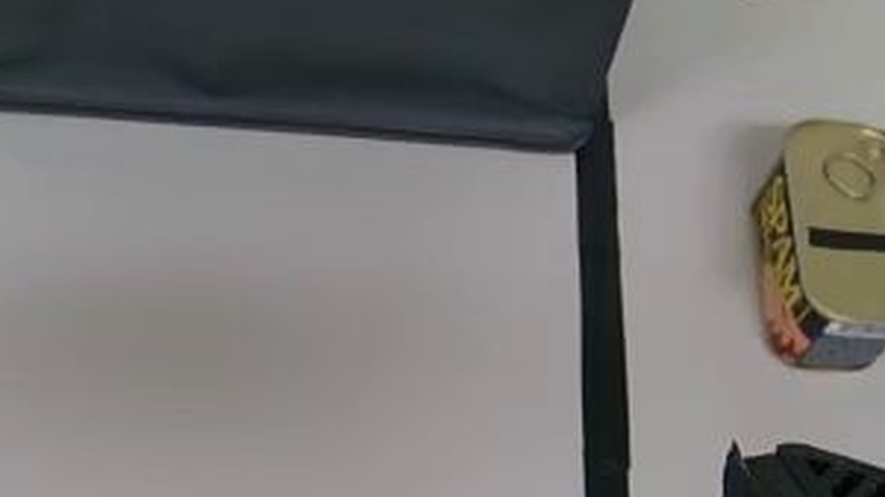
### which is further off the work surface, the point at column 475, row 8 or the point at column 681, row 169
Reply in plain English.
The point at column 475, row 8 is higher.

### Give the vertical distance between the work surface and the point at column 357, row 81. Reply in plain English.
It's 3.2 cm up.

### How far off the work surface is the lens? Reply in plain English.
The camera is at 43.3 cm.

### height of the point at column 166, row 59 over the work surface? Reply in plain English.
Its height is 3.6 cm.

